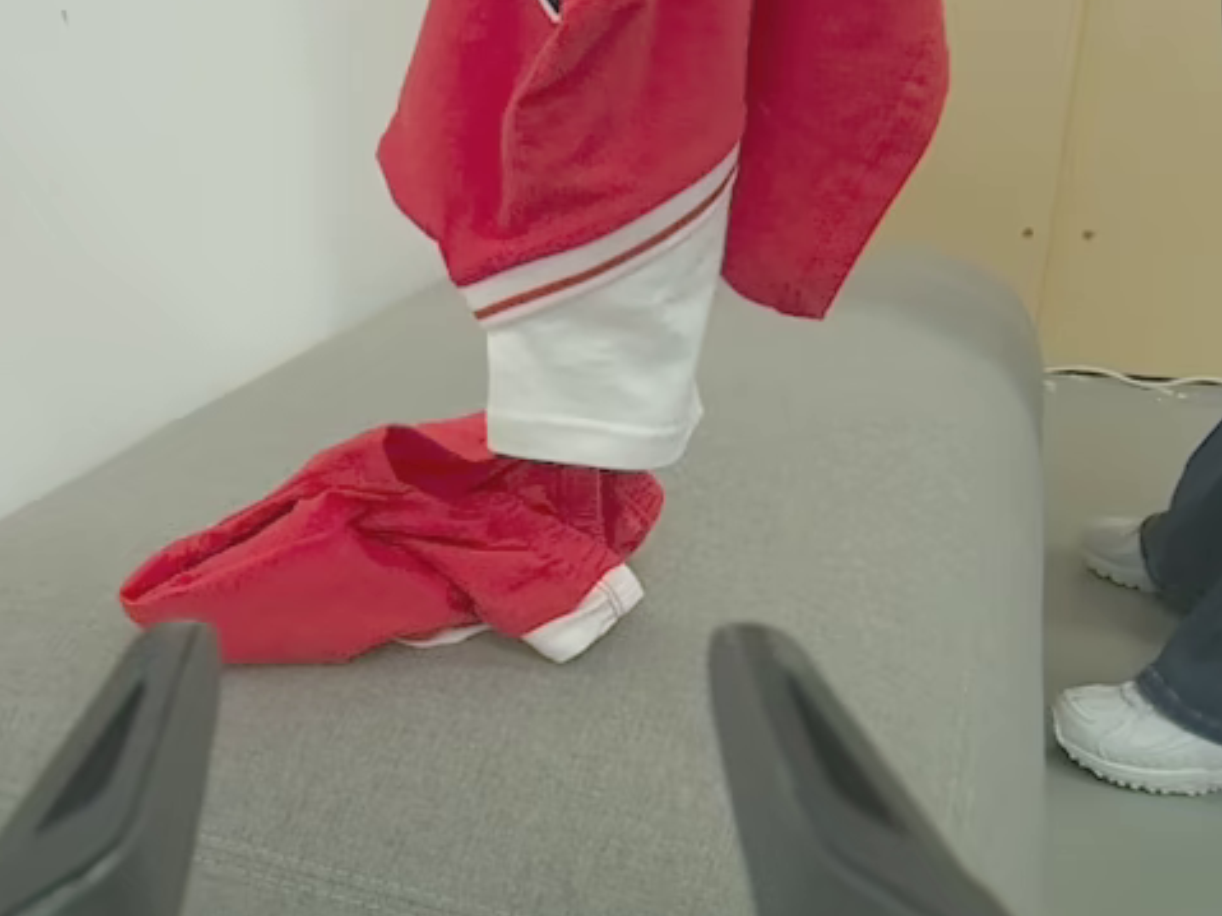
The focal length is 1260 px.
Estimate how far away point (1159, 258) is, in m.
1.84
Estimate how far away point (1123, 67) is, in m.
1.76
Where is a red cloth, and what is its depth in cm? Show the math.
Pixel: (424, 537)
Endpoints: (184, 540), (646, 535)
Size in the image = √((646 - 184)² + (540 - 535)²) = 462 px
Actual size ≈ 17.9 cm
Distance = focal length × actual size / size in the image = 1260 × 17.9 / 462 = 48.8 cm
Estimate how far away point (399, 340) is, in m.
0.94
